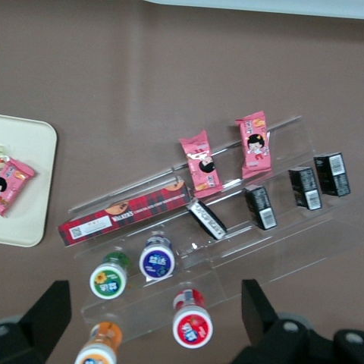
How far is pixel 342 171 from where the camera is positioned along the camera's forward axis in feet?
1.63

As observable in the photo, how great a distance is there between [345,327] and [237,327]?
244 mm

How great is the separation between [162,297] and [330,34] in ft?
2.22

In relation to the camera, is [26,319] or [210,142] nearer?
[26,319]

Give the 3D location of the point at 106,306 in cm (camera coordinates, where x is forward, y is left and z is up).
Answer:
(61.4, 16.0, -26.5)

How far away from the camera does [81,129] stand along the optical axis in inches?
24.13

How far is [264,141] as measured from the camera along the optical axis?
1.854 ft

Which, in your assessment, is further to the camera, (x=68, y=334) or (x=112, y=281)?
(x=68, y=334)

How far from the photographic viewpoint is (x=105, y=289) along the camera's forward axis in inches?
18.07

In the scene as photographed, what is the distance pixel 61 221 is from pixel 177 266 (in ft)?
0.87

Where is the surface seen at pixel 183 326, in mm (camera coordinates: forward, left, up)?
(406, -3, -202)

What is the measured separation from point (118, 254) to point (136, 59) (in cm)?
40.2

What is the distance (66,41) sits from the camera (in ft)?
1.98

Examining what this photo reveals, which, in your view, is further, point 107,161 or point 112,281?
point 107,161

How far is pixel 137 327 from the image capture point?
638 mm

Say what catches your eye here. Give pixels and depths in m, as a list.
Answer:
- pink packet (4,187): 0.575 m

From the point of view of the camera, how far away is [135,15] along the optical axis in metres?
0.61

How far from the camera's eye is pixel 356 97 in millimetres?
639
